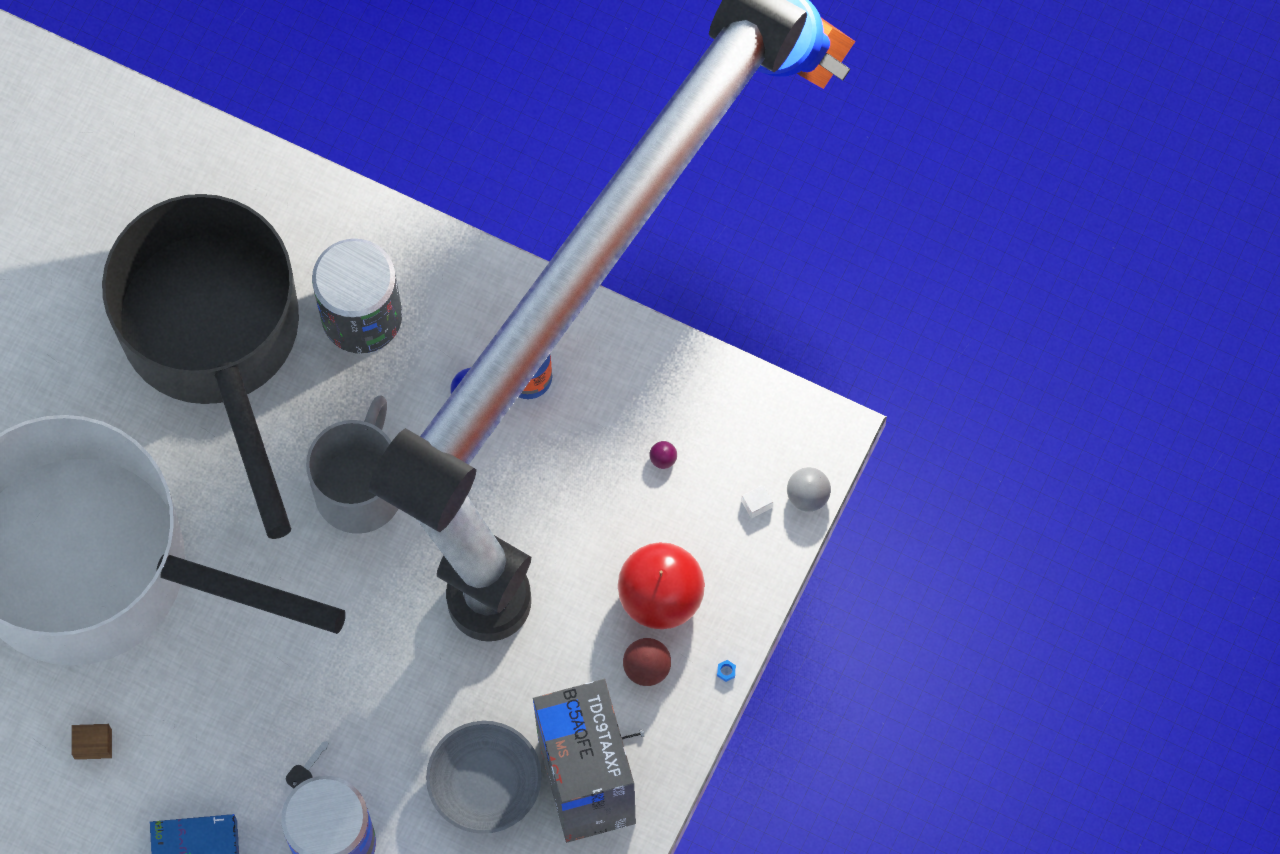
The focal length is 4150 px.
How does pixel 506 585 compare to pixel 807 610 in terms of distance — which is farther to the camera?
pixel 807 610

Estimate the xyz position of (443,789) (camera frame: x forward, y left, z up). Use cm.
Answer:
(363.9, 17.2, -31.8)

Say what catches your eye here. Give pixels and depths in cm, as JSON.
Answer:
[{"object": "block", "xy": [91, 741], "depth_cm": 364.2}, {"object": "key", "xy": [303, 771], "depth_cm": 365.3}]

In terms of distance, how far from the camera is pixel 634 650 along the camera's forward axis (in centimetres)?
364.8

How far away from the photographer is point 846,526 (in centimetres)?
458.1

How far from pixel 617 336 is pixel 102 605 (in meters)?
0.524

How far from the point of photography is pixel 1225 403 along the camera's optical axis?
462.1 cm

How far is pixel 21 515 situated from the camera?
372.5cm

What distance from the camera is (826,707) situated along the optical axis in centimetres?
452.0

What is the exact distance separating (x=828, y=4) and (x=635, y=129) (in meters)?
0.270

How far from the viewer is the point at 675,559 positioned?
3.643 metres

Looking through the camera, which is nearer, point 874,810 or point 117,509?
point 117,509

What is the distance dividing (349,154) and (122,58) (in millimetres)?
288

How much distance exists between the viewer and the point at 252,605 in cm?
357.5

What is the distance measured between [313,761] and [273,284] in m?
0.448

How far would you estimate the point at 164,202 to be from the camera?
12.196ft

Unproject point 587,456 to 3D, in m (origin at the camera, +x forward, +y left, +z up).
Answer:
(3.742, 0.047, -0.027)
